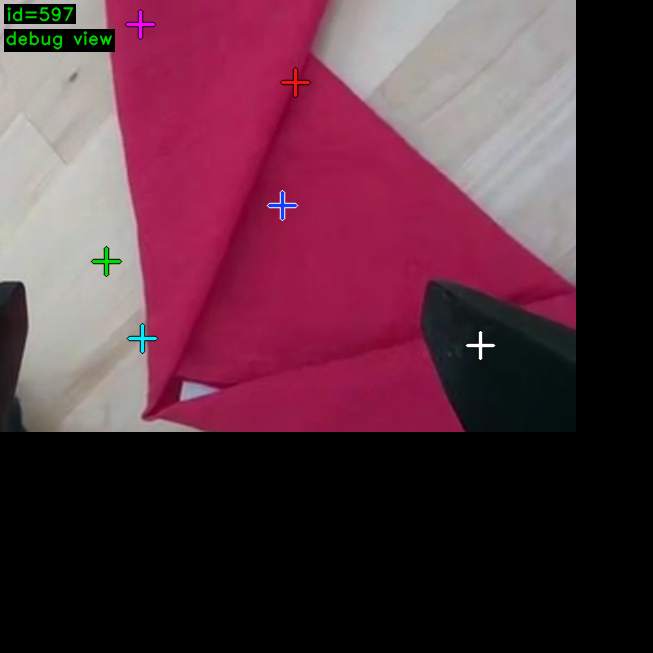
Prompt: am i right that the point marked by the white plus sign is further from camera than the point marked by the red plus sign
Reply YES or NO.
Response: NO.

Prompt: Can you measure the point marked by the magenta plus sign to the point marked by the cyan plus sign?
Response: 15.1 cm.

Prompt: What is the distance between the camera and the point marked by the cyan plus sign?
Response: 28.1 cm.

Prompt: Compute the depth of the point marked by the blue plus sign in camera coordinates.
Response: 26.1 cm.

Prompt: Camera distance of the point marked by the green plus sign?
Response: 29.0 cm.

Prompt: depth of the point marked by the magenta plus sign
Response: 27.3 cm.

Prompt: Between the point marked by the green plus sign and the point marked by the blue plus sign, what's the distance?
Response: 9.7 cm.

